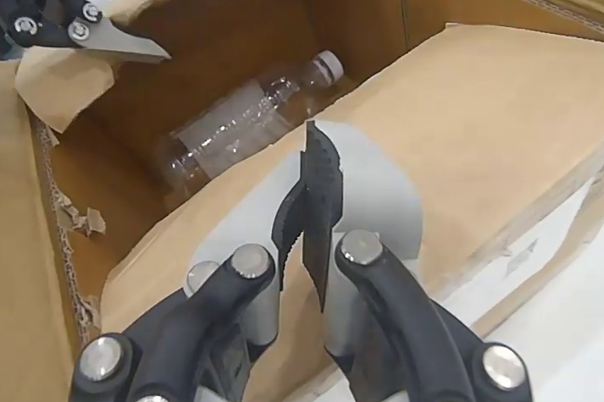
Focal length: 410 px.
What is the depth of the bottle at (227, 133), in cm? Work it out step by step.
Physical span: about 17.9 cm
Opposite edges: (162, 176), (339, 61)
Span in pixels = sqrt((339 - 162)^2 + (176 - 61)^2) = 211 px
Depth = focal length * physical span / span in pixels = 410 * 17.9 / 211 = 34.8 cm
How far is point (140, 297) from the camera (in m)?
0.16
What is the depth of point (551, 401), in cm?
21.7
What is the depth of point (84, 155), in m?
0.26
